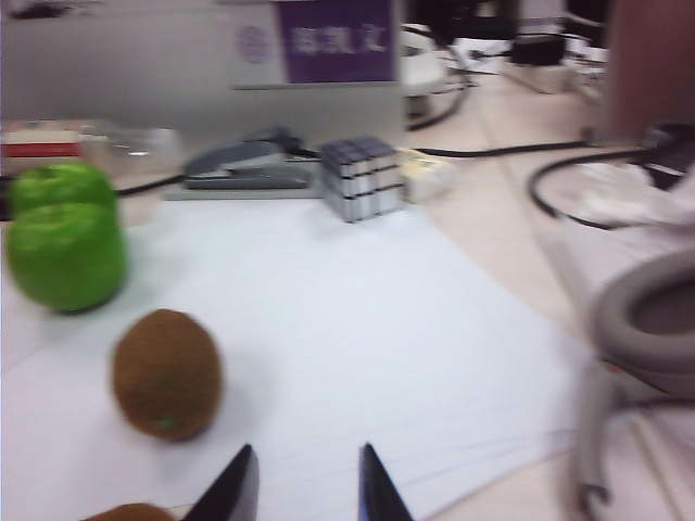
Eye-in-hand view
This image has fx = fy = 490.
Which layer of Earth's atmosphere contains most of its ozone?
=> The stratosphere
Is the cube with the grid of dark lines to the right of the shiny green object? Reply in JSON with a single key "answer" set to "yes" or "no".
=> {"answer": "yes"}
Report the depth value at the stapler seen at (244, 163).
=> Approx. 51.4 cm.
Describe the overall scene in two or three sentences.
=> A slightly blurry view shows a cluttered desk, with a shiny green object that looks like a bell pepper and fuzzy brown kiwi-like fruits on the left. Behind them are a dark grey stapler and a cube with a grid pattern, in front of a pale panel with a purple and white label. Cables and other items fill the right side, and two dark gripper tips poke in at the bottom.
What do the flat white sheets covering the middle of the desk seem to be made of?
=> They seem to be made of paper.
